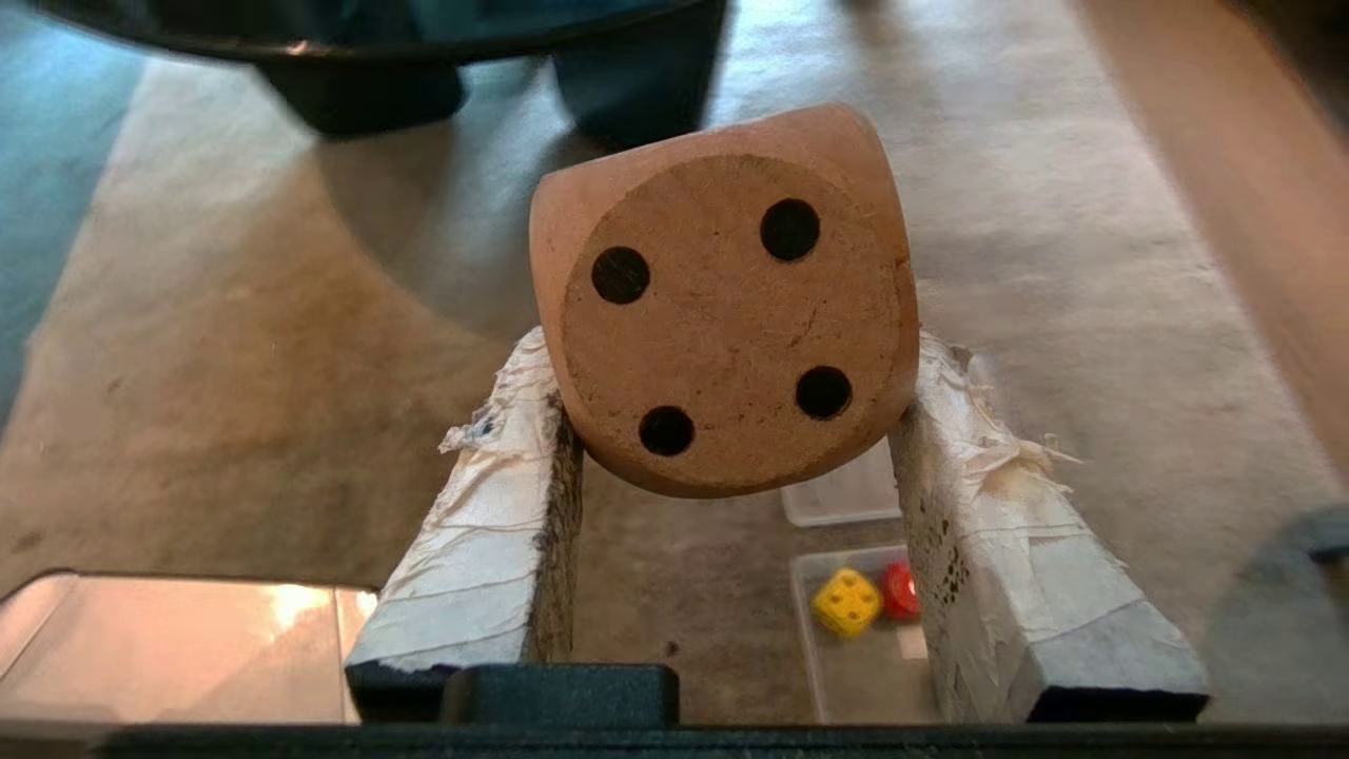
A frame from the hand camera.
What's the minimum gripper opening that fits around the yellow die? Roughly is fine.
=> 2 inches, roughly.
